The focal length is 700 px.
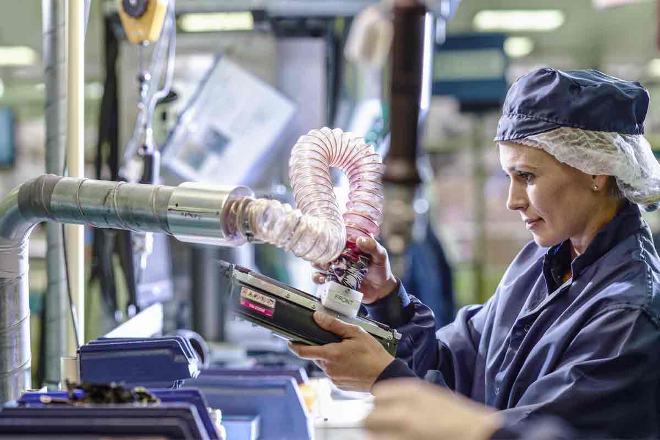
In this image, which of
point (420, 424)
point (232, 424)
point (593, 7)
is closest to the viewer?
point (420, 424)

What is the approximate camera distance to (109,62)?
3.39m

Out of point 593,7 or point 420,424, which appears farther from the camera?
point 593,7

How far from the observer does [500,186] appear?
3982 mm

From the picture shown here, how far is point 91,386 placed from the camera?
108 centimetres

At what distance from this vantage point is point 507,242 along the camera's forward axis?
3996 mm

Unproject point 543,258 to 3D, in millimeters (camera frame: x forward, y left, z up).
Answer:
(1737, -528, -96)

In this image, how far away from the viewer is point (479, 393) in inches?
68.5

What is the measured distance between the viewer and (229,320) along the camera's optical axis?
355 cm

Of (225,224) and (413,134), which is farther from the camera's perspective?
(225,224)

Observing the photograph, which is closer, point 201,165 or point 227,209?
point 227,209

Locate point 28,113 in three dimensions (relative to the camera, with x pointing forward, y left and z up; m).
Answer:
(4.23, 1.82, 0.64)

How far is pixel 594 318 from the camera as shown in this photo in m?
1.40

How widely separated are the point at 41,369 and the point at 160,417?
138 centimetres

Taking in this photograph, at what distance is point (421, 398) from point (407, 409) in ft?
0.07

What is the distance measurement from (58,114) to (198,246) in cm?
195

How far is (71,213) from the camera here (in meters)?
1.24

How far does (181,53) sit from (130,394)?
2916mm

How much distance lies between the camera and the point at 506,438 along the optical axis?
935 millimetres

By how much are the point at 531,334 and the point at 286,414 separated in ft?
1.86

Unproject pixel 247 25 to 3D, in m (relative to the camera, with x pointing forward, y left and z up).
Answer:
(3.29, 0.38, 0.91)

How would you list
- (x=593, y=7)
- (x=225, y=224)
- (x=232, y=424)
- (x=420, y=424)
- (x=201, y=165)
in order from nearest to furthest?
(x=420, y=424)
(x=225, y=224)
(x=232, y=424)
(x=201, y=165)
(x=593, y=7)

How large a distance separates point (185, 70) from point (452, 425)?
3172mm
